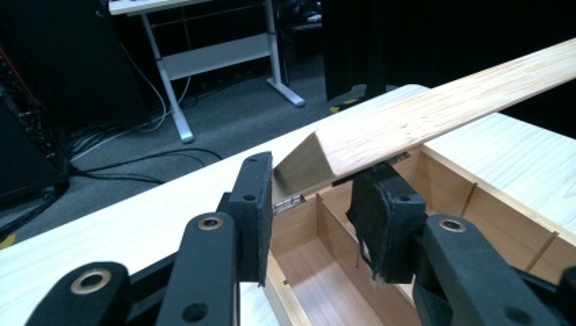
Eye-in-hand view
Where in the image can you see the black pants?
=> not in view
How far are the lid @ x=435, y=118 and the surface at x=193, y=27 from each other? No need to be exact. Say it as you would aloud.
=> seven feet
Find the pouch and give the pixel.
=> not in view
